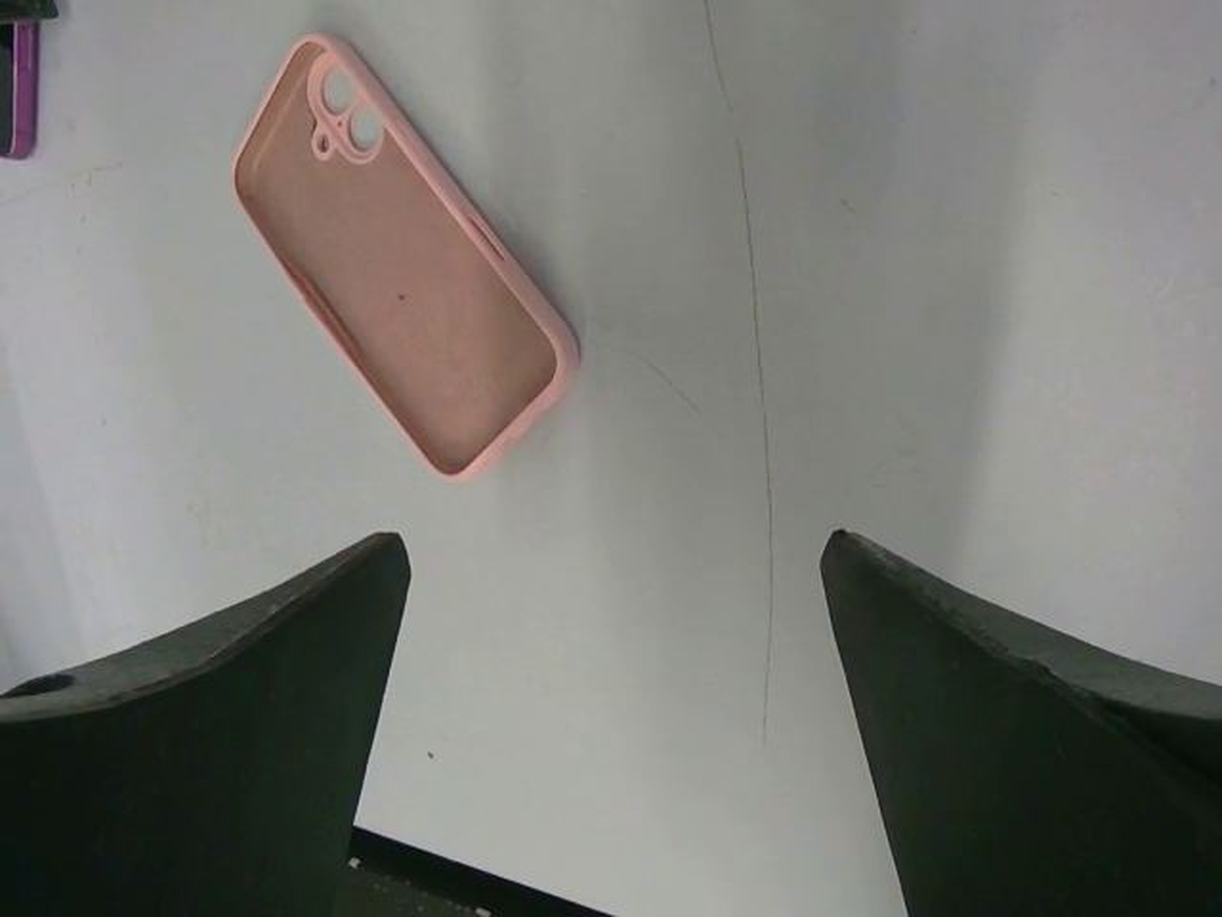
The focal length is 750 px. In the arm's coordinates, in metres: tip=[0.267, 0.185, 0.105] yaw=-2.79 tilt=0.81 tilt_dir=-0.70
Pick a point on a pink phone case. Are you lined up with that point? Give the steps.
Pink phone case: pixel (388, 253)
Going straight down, the gripper lands at: (754, 463)
Gap right in the image ≈ -0.137 m
Gap up in the image ≈ 0.067 m
Image right, in the arm's axes = (cos(yaw), sin(yaw)) = (cos(-2.79), sin(-2.79)) = (-0.939, -0.344)
Image up, in the arm's axes = (-sin(yaw), cos(yaw)) = (0.344, -0.939)
Move = gap right · image right + gap up · image up = -0.137 · (-0.939, -0.344) + 0.067 · (0.344, -0.939) = (0.152, -0.016) m
New position = tip + move = (0.267, 0.185) + (0.152, -0.016) = (0.419, 0.169) m
Length of the move = √(0.152² + (-0.016)²) = 0.153 m
Lined up (within 0.02 m)? 0.153 ≥ 0.02, so no
